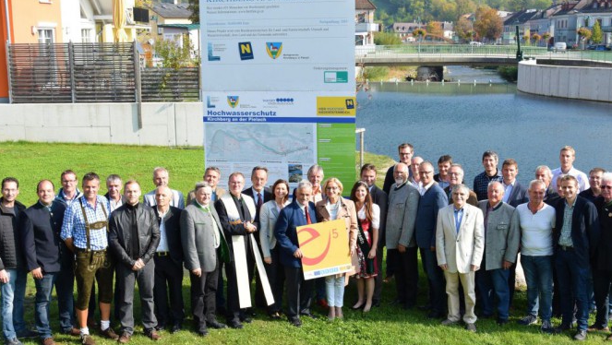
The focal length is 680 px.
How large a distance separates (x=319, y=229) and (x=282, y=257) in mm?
535

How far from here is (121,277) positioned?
268 inches

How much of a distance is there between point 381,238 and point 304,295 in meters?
1.11

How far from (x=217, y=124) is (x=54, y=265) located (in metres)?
3.07

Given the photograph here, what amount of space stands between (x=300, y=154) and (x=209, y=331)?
265 centimetres

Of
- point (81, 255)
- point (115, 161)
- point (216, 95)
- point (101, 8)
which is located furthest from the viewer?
point (101, 8)

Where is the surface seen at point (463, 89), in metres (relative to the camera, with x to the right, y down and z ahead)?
(13.33, -6.98, 57.21)

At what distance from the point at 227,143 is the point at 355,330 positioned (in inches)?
122

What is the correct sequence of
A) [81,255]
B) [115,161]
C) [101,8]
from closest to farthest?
1. [81,255]
2. [115,161]
3. [101,8]

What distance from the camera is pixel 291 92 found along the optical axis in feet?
28.5

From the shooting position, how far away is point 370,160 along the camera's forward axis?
20.1 meters

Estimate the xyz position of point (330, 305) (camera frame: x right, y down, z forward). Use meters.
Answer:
(0.28, 1.48, 7.57)

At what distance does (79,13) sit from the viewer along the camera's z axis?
25076 millimetres

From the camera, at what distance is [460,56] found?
6045cm

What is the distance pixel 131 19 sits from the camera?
30.4 metres

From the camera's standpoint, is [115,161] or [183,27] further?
[183,27]

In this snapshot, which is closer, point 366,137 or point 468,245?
point 468,245

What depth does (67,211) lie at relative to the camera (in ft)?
21.7

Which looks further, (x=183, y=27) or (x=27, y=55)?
(x=183, y=27)

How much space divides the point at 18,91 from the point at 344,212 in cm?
1558

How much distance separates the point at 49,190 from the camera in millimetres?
6502

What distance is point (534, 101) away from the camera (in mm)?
45476

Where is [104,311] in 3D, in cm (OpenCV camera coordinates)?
(-204, 141, 693)
